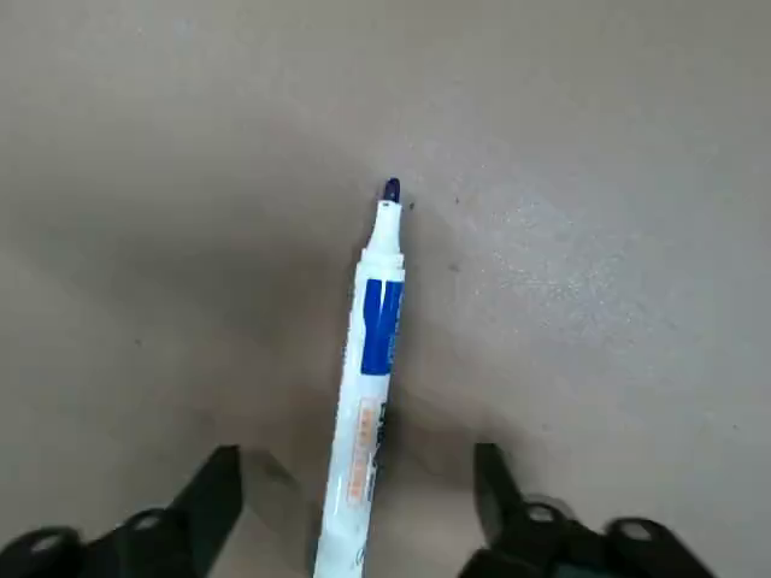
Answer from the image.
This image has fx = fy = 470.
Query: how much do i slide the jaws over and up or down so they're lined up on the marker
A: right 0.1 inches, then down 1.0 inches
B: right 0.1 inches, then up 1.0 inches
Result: B
